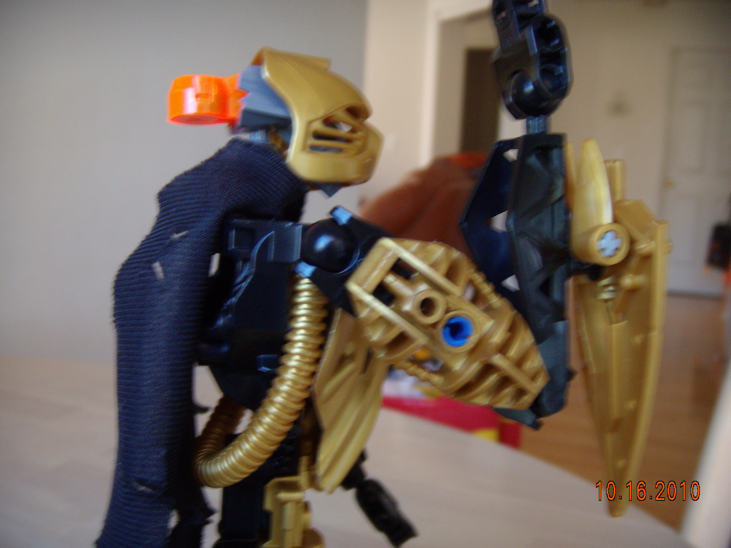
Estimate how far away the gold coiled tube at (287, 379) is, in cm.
17.0
